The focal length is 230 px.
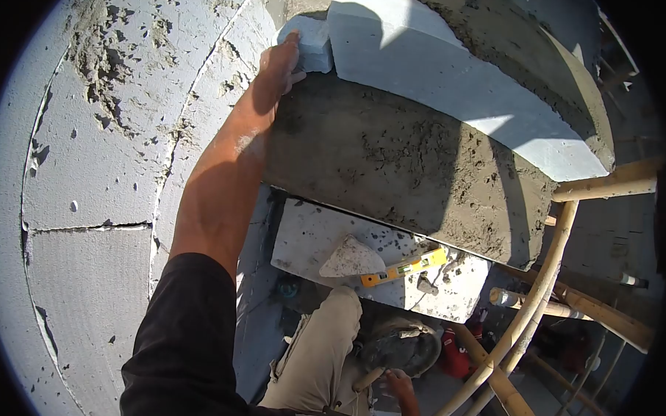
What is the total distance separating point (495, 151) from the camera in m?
0.39

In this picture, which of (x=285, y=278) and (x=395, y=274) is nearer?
(x=395, y=274)

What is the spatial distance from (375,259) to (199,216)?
14.76 inches

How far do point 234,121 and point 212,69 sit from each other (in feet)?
0.41

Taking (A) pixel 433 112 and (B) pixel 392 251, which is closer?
(A) pixel 433 112

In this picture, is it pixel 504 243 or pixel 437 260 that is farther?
pixel 437 260

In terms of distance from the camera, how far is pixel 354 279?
1.879ft

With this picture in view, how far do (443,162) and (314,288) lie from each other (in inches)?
25.83

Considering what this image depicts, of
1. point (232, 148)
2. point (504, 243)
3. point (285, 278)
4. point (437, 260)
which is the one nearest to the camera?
point (232, 148)

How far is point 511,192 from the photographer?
1.246 feet

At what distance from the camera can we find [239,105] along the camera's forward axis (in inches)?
9.72

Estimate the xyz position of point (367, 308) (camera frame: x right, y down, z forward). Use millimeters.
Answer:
(137, 390, 813)

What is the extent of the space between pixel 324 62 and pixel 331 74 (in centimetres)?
4.9

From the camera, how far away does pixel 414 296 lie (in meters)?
0.55

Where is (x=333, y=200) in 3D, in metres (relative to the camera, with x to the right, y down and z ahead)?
(0.002, -0.015, 0.426)

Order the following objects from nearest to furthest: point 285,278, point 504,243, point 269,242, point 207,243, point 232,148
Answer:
point 207,243, point 232,148, point 504,243, point 269,242, point 285,278

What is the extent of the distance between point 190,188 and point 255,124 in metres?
0.11

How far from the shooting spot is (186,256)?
16.0 cm

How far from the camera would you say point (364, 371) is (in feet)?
2.10

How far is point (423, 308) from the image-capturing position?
0.54 metres

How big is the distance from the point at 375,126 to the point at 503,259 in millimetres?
412

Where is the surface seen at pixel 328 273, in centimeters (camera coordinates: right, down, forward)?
(-1.1, 14.3, 48.2)

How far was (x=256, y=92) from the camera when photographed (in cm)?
25.7
